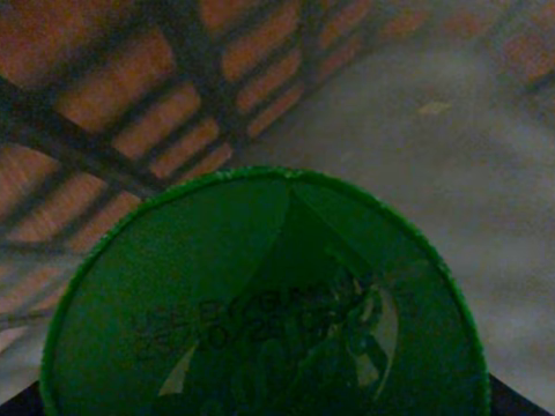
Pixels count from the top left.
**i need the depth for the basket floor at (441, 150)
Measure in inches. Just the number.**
6.6

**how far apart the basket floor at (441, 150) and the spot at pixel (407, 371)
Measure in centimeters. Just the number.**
12.7

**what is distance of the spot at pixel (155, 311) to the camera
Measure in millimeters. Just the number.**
63

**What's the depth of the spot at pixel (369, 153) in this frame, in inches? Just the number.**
6.6

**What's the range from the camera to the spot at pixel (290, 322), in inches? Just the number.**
2.6

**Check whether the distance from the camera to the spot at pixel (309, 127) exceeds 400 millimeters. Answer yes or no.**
No.

